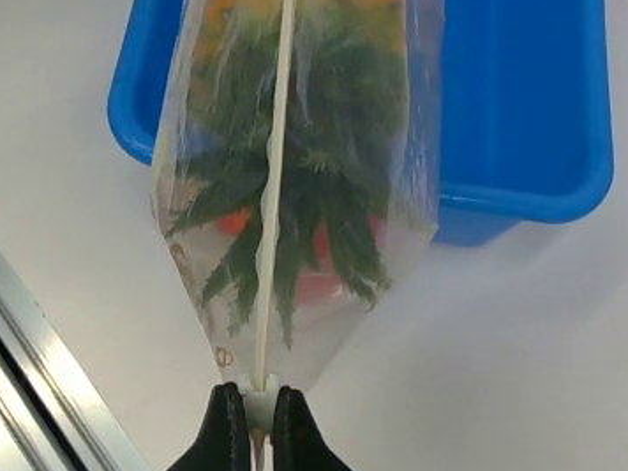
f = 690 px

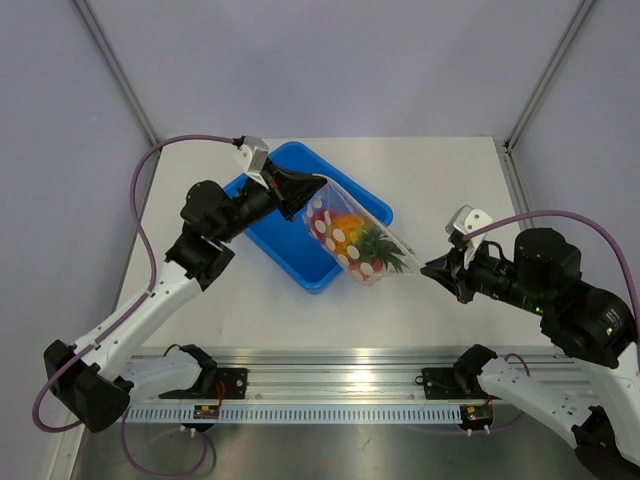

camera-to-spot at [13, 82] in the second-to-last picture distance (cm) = 55.8
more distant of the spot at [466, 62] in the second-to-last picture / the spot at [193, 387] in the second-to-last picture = spot at [466, 62] in the second-to-last picture
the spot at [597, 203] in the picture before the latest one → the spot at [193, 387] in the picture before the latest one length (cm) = 28.7
